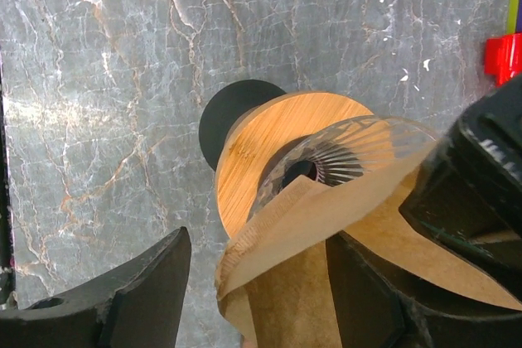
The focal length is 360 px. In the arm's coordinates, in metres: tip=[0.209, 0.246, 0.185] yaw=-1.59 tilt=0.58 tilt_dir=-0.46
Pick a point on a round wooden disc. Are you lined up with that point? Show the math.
Round wooden disc: at (298, 113)
Where the gripper would land: (239, 203)
Gap right in the picture ≈ 0.030 m
Gap up in the picture ≈ 0.044 m
Picture right, in the arm's axes = (cos(yaw), sin(yaw)) = (cos(-1.59), sin(-1.59)) = (-0.019, -1.000)
Picture up, in the arm's axes = (-sin(yaw), cos(yaw)) = (1.000, -0.019)
Move = gap right × picture right + gap up × picture up = 0.030 × (-0.019, -1.000) + 0.044 × (1.000, -0.019) = (0.043, -0.031) m
Goal = tip + move = (0.209, 0.246) + (0.043, -0.031) = (0.252, 0.215) m
Length of the move = √(0.043² + (-0.031)²) = 0.053 m
Lined up (within 0.02 m)? 0.053 ≥ 0.02, so no
